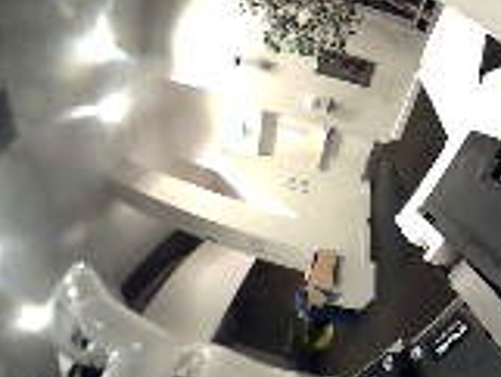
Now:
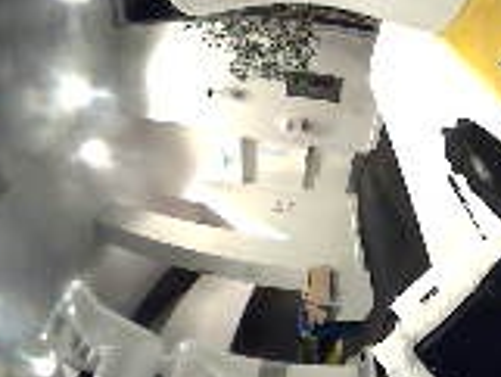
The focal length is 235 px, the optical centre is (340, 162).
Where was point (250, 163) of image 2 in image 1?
[268, 137]
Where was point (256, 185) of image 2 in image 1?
[272, 160]
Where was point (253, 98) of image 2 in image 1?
[281, 71]
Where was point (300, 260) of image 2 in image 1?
[306, 239]
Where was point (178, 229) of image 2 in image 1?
[188, 194]
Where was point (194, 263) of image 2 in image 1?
[199, 229]
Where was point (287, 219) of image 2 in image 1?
[298, 198]
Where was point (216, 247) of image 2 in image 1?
[222, 217]
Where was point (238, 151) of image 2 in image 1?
[258, 123]
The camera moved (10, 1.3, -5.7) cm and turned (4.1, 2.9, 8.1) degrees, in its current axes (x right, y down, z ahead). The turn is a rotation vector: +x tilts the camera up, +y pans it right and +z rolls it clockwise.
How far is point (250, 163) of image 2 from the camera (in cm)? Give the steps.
Match in image 1: (268, 137)
Lens distortion: small
Corrected for the turn = (268, 137) rotated by (-4.1, -2.9, -8.1) degrees = (253, 165)
Parallax in x = 253 - 250 = 3 px, too small to triangulate
Estimated depth ≈ 385.7 cm
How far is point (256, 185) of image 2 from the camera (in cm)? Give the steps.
Match in image 1: (272, 160)
Lens distortion: small
Corrected for the turn = (272, 160) rotated by (-4.1, -2.9, -8.1) degrees = (260, 188)
Parallax in x = 260 - 256 = 4 px, too small to triangulate
Estimated depth ≈ 402.0 cm
